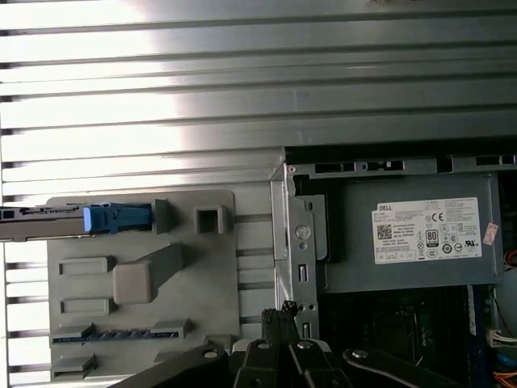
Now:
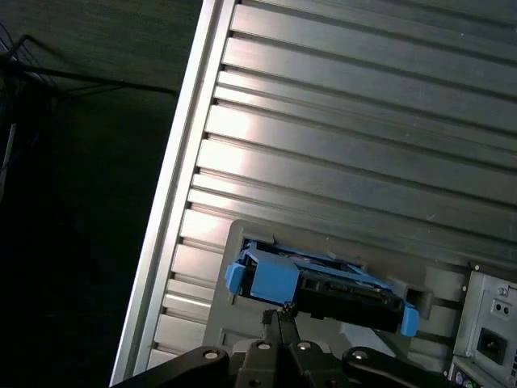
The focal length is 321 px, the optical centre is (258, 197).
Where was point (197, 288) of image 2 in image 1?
[34, 271]
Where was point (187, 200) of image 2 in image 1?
[4, 196]
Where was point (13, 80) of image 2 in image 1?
out of view
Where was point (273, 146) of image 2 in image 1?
[67, 124]
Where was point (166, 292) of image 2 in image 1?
[6, 284]
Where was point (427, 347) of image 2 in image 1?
[255, 262]
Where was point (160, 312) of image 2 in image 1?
[6, 304]
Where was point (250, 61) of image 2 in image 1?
[24, 54]
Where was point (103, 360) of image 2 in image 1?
out of view
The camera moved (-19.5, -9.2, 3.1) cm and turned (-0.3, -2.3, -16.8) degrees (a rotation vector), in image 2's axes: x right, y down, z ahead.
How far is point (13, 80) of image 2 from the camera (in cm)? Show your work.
Match in image 1: out of view, so can't triangulate
Depth by eye ≈ 109.0 cm
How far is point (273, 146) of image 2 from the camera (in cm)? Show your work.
Match in image 1: (67, 124)
Lens distortion: small
Without the rotation = (67, 124) rotated by (0.3, 2.3, 16.8) degrees = (112, 75)
Parallax in x = 112 - 273 = -161 px
Pixels from centre = 112 - 258 = -146 px
Depth = (focal length · move right - pixels from centre · move ahead) / parallax = (321 · (-19.5) - (-146) · 3.1) / (-161) = (-6259.5 - (-452.6)) / (-161) = -5806.9 / (-161) = 36.1 cm
